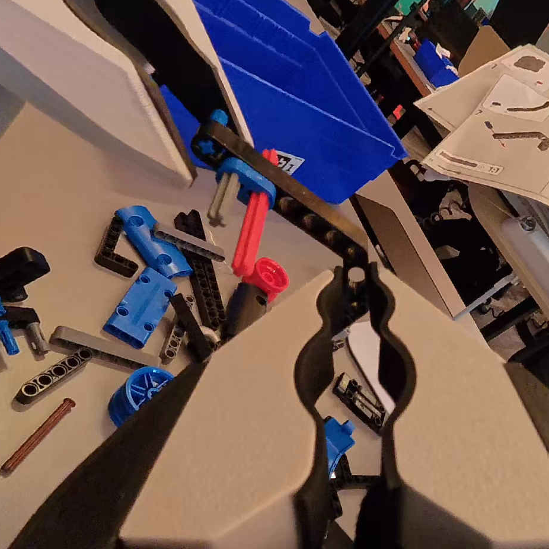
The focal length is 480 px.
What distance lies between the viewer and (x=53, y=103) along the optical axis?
11.6 cm

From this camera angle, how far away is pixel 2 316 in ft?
0.79

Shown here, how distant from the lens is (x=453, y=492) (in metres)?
0.06

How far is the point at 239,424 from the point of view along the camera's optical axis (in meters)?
0.08

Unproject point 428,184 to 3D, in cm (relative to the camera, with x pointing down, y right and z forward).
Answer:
(-47.1, 85.9, 253.9)

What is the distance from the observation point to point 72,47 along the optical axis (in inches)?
4.39

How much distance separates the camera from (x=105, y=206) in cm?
34.8

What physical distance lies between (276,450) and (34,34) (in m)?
0.10

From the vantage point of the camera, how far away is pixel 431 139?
2147 millimetres

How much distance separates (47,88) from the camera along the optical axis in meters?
0.11

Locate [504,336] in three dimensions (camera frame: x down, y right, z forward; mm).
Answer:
(401, 1461, 2763)

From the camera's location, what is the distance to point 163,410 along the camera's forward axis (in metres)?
0.09

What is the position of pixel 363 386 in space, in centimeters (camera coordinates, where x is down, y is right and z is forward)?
(9.8, 7.9, 39.2)
